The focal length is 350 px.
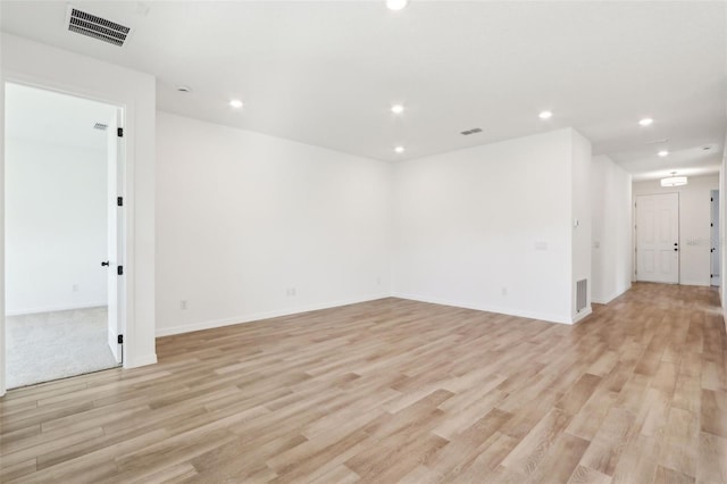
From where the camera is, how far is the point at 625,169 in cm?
812

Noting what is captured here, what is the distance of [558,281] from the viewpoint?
5.21 metres

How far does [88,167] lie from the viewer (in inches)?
258

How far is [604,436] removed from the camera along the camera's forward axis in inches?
88.8

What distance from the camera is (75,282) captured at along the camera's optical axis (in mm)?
6363

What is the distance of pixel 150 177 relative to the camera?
11.5 feet

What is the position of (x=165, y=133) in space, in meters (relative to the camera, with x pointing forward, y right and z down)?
(4.54, -2.58, -1.41)

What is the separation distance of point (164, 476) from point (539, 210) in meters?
5.51

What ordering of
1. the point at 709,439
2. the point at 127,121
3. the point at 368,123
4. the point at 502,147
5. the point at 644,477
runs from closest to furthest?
the point at 644,477, the point at 709,439, the point at 127,121, the point at 368,123, the point at 502,147

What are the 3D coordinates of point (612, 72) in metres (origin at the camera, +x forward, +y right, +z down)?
(3.32, 2.37, -1.62)

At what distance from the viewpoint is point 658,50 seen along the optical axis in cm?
292

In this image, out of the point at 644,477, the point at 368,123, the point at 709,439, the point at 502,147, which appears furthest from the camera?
the point at 502,147

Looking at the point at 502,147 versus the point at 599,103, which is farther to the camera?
the point at 502,147

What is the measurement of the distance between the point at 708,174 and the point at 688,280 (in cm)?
274

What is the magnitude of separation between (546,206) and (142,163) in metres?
5.35

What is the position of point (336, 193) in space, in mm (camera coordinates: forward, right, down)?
(6578, -503, -910)

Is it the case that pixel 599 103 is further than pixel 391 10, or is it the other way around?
pixel 599 103

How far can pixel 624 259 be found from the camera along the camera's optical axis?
26.7ft

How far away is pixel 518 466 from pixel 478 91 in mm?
3470

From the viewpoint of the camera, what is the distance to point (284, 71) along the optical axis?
3383 millimetres

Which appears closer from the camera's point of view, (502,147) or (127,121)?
(127,121)

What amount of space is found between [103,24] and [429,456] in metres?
3.82

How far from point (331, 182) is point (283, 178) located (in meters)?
1.02
